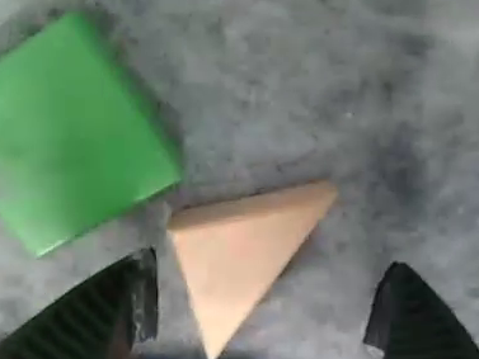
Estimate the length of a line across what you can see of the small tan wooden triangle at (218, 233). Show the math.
Actual size ≈ 2.3 cm
Edge pixels: (187, 209), (277, 277)
Size in pixels = √((277 - 187)² + (277 - 209)²) = 113 px
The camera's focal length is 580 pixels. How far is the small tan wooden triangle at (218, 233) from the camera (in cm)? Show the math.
Depth = focal length × actual size / size in pixels = 580 × 2.3 / 113 = 11.8 cm
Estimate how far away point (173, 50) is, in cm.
10.6
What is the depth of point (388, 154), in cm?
11.2
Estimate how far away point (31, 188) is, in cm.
10.9
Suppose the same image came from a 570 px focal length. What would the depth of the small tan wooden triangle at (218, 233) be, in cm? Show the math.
Depth = focal length × actual size / size in pixels = 570 × 2.3 / 113 = 11.6 cm
